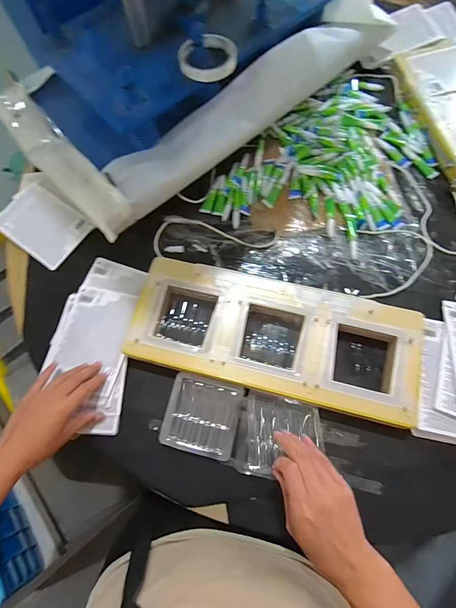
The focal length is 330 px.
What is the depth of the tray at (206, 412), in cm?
47.9
